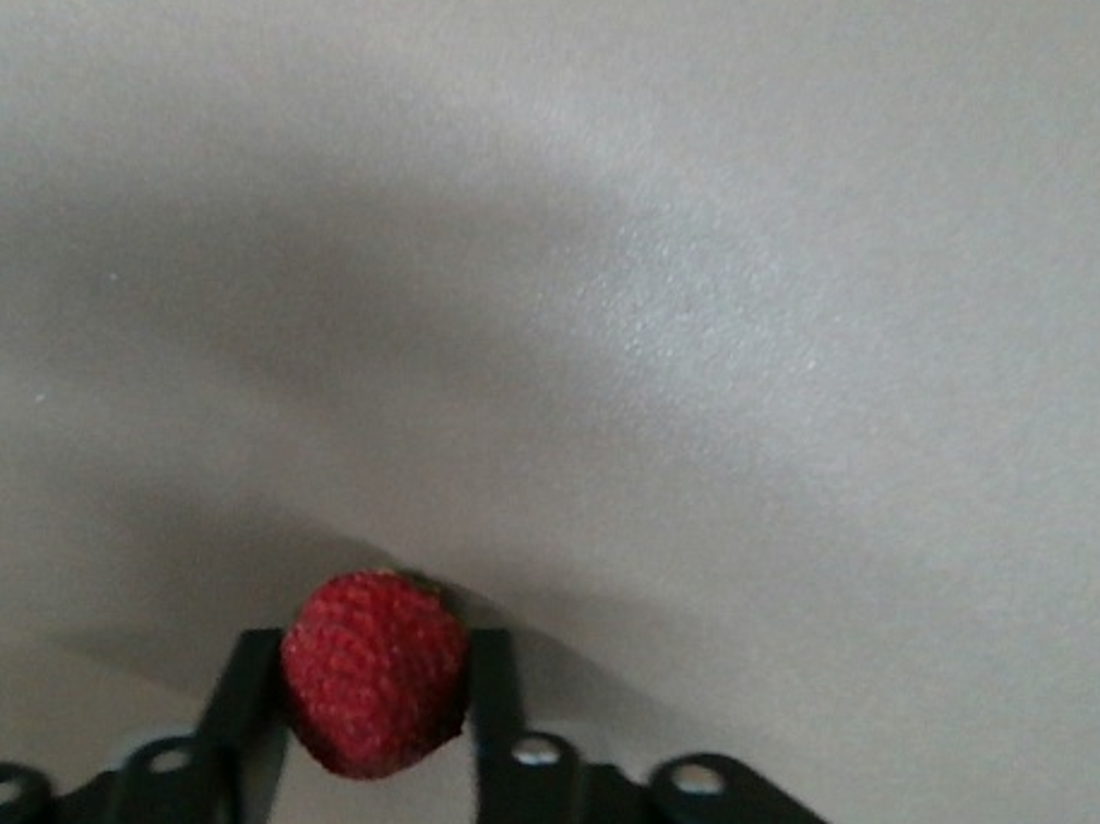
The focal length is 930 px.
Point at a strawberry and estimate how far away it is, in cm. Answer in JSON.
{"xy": [375, 649], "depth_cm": 14.0}
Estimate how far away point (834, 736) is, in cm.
15.8
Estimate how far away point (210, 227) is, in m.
0.150
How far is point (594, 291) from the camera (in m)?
0.150
